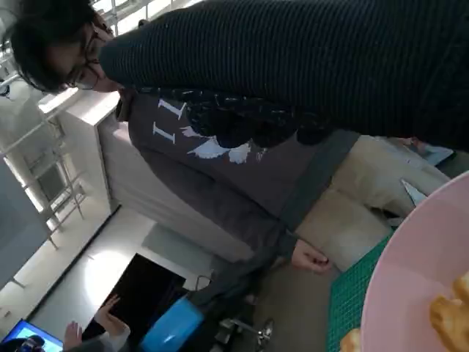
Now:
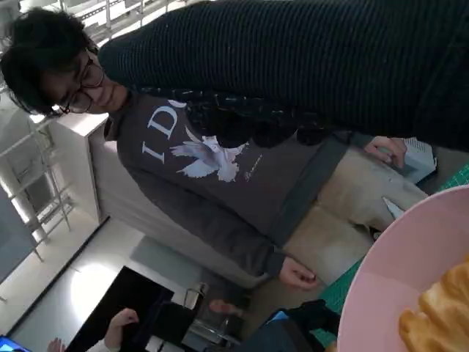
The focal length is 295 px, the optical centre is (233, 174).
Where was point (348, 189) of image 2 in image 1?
[364, 171]
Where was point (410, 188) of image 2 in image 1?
[430, 170]
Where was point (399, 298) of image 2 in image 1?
[427, 284]
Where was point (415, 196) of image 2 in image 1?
[435, 178]
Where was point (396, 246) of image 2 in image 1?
[424, 227]
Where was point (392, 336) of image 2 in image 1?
[419, 324]
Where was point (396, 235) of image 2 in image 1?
[424, 214]
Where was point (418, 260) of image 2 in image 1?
[449, 242]
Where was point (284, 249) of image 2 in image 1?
[296, 232]
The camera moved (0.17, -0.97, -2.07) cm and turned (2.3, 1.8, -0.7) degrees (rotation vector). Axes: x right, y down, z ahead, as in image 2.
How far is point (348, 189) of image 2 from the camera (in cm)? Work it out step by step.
Match in image 1: (364, 171)
Lens distortion: small
With the camera's turn undone = (364, 171) rotated by (-2.3, -1.8, 0.7) degrees = (353, 184)
Parallax in x = 353 - 348 = 5 px, too small to triangulate
Depth by eye ≈ 54.6 cm
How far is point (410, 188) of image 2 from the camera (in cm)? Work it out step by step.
Match in image 1: (430, 170)
Lens distortion: small
With the camera's turn undone = (430, 170) rotated by (-2.3, -1.8, 0.7) degrees = (417, 184)
Parallax in x = 417 - 410 = 7 px, too small to triangulate
Depth by eye ≈ 55.6 cm
